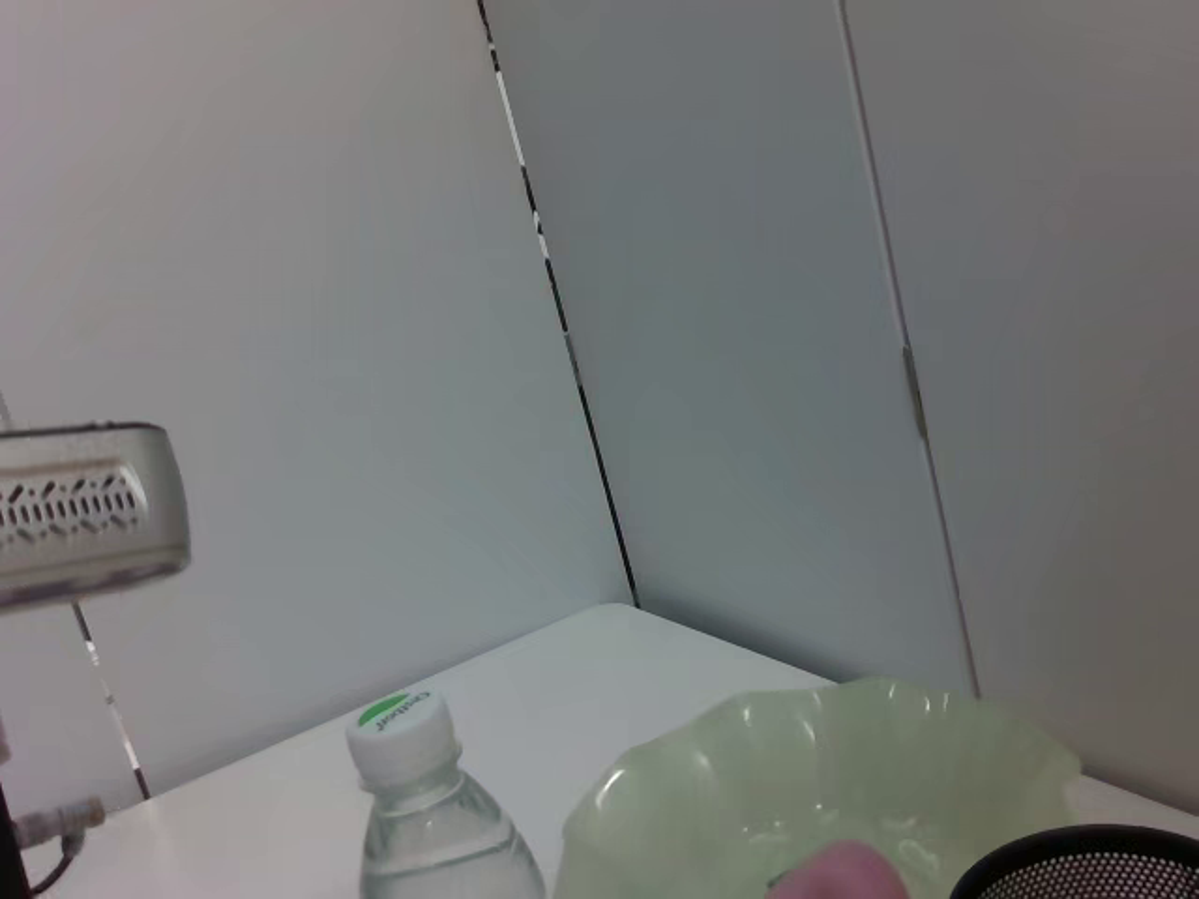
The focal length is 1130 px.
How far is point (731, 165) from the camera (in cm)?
64.9
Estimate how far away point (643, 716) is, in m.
0.72
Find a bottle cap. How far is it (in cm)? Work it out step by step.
Pixel: (401, 738)
Endpoints: (353, 754), (451, 722)
Size in pixels = √((451 − 353)² + (754 − 722)²) = 103 px
Actual size ≈ 3.0 cm
Distance from the camera = focal length × actual size ÷ size in pixels = 1130 × 3.0 ÷ 103 = 32.9 cm
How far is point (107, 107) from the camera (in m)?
0.76
